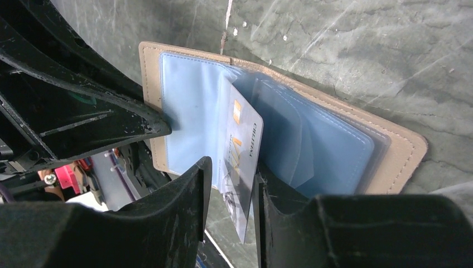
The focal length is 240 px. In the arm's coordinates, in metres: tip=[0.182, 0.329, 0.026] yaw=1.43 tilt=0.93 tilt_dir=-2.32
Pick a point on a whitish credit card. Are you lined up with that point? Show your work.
Whitish credit card: at (244, 139)
Spot straight below the gripper: (231, 163)
Error right in the picture ~ 0.015 m
Error up in the picture ~ 0.022 m
Picture right, in the arm's axes = (cos(yaw), sin(yaw)) = (cos(1.43), sin(1.43)) = (0.140, 0.990)
Picture up, in the arm's axes = (-sin(yaw), cos(yaw)) = (-0.990, 0.140)
Move = error right * picture right + error up * picture up = 0.015 * (0.140, 0.990) + 0.022 * (-0.990, 0.140) = (-0.020, 0.018) m
Target = tip + move = (0.182, 0.329) + (-0.020, 0.018) = (0.162, 0.347) m
Distance to move = sqrt((-0.020)**2 + 0.018**2) = 0.027 m
Lined up (within 0.02 m)? 0.027 >= 0.02, so no
